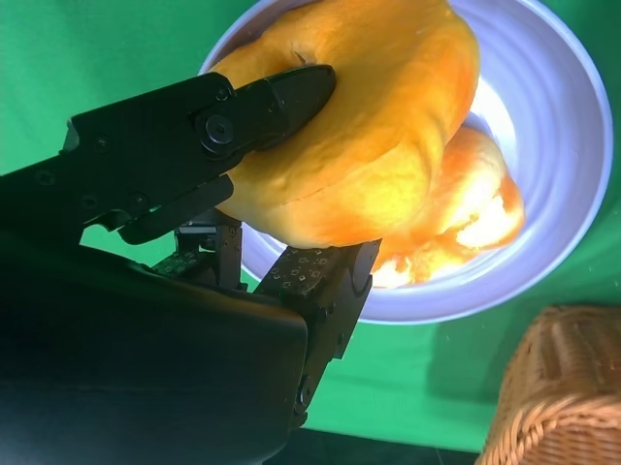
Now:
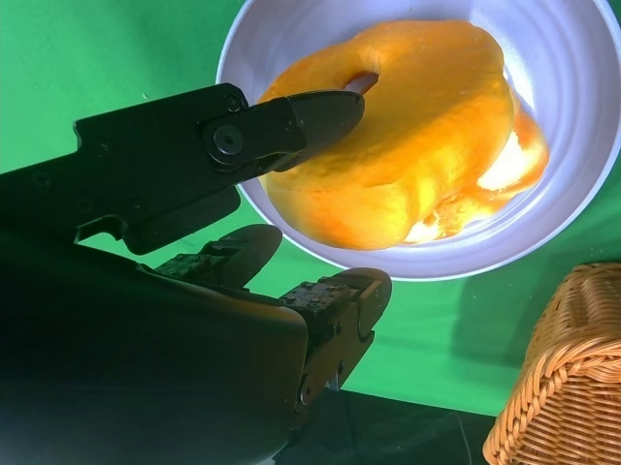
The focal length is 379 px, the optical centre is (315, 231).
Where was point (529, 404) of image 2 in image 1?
[507, 457]
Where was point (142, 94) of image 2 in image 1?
hidden
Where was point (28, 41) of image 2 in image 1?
out of view
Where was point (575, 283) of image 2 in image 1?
[545, 327]
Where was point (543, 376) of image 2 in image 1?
[520, 431]
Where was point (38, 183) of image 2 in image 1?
on the gripper
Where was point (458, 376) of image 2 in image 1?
[434, 414]
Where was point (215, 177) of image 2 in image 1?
on the gripper
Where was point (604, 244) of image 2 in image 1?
[570, 289]
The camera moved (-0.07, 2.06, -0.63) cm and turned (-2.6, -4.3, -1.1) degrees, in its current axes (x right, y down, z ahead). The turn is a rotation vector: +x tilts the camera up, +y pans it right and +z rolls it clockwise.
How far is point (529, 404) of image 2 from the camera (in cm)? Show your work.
Match in image 1: (507, 457)
Lens distortion: small
Without the rotation = (507, 457) rotated by (2.6, 4.3, 1.1) degrees = (534, 447)
Disparity in y = 447 − 404 = 43 px
Pixels from centre = 447 − 231 = 216 px
Depth = (focal length × move down − pixels from centre × move ahead) / disparity = (379 × 2.06 − 216 × (-0.63)) / 43 = (780.74 − (-136.08)) / 43 = 916.82 / 43 = 21.3 cm
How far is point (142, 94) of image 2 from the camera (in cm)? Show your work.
Match in image 1: hidden, so can't triangulate
Estimated depth ≈ 23.7 cm
